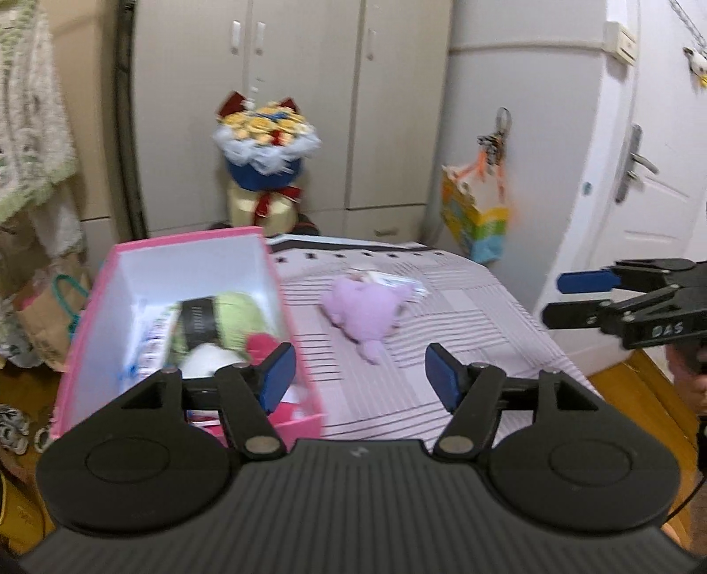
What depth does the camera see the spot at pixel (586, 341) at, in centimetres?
98.3cm

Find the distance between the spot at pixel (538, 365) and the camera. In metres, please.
0.405m

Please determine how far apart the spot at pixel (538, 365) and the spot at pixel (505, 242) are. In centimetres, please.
57.9cm

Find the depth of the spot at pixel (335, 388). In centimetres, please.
35.1cm

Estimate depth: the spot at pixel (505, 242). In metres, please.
0.908m

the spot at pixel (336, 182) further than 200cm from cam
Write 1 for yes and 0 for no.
0

